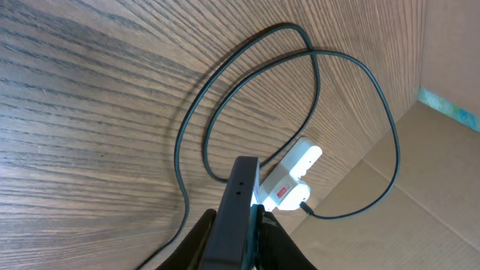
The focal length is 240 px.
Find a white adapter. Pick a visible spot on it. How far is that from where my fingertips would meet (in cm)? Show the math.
Where the fingertips would meet: at (238, 221), depth ≈ 9.5 cm
White adapter: at (283, 190), depth ≈ 35.5 cm
Forward = object depth - fingertip depth = 35.5 - 9.5 = 26.0 cm
Right of the fingertips ≈ 6.3 cm
Down from the fingertips ≈ 4.7 cm
Straight-line distance = sqrt(forward^2 + right^2 + down^2) = sqrt(26.0^2 + 6.3^2 + 4.7^2) = 27.2 cm
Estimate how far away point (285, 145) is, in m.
0.360
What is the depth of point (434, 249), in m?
0.555
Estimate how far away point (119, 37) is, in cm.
14.8
